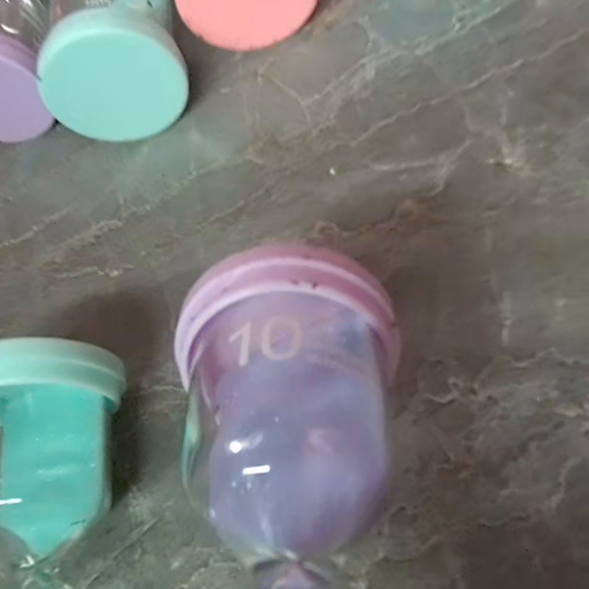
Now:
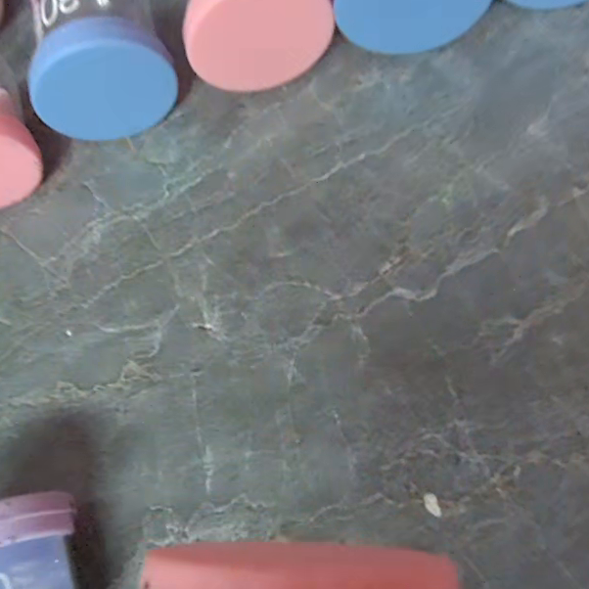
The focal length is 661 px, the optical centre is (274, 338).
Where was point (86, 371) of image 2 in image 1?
[352, 210]
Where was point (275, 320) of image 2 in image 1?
out of view
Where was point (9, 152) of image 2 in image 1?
out of view
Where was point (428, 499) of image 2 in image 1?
out of view
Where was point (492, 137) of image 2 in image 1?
out of view
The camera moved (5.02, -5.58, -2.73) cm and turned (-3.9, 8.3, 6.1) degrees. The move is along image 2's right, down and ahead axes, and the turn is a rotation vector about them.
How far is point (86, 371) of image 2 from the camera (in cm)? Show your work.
Same point in image 1: (352, 210)
Lens distortion: small, but non-square pixels can throw off triangulation
Estimated depth: about 20.8 cm
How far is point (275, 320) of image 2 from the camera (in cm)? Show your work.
Same point in image 1: out of view, so can't triangulate
Estimated depth: about 19.6 cm
